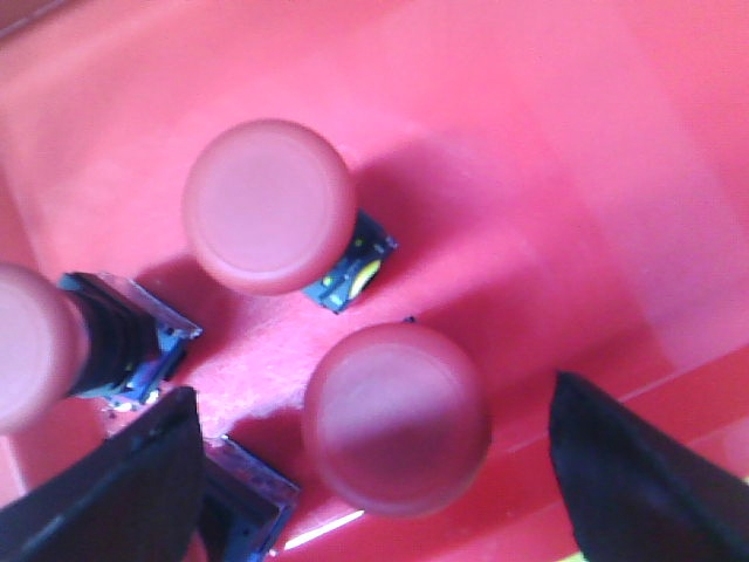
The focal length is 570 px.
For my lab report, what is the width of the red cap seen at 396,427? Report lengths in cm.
Around 3.7 centimetres across.
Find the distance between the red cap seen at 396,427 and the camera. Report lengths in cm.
Depth: 11.3 centimetres.
